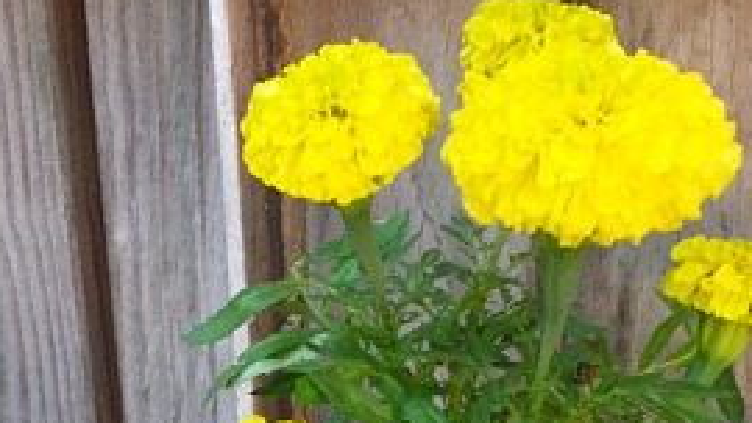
Q: Range to the yellow marigold flower at <589, 146>?
A: around 0.529 m
Q: Give me the longest visible dimension of the yellow marigold flower at <589, 146>.
A: around 0.066 m
